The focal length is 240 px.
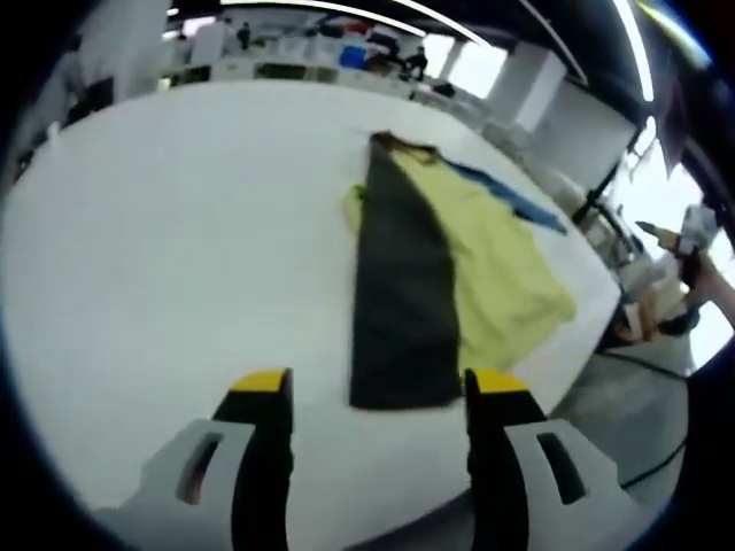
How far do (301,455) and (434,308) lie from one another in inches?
6.32

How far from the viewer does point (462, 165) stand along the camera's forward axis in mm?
484

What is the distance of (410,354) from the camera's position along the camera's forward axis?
17.6cm

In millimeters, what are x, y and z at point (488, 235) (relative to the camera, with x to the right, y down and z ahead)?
(160, -47, 322)

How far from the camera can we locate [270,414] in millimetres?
68

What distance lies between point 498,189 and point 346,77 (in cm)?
212.0

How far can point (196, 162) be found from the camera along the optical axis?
254mm

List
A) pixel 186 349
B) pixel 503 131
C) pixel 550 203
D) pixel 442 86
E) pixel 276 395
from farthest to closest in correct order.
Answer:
1. pixel 503 131
2. pixel 442 86
3. pixel 550 203
4. pixel 186 349
5. pixel 276 395

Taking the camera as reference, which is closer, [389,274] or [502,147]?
[389,274]

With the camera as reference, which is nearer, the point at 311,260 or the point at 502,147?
the point at 311,260

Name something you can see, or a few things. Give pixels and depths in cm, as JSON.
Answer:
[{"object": "blue sleeve", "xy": [510, 201], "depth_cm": 46.9}, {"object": "dark grey sleeve", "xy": [402, 287], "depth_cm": 21.2}]

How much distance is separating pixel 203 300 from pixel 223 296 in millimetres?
17

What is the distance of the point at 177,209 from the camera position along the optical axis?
0.196 m

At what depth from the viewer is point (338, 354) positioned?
0.552 feet

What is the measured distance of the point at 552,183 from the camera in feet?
12.391

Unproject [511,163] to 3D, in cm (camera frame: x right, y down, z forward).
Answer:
(54.8, -42.8, 81.9)

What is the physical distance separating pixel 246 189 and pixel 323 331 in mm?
193

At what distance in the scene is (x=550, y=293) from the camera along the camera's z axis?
0.279 meters
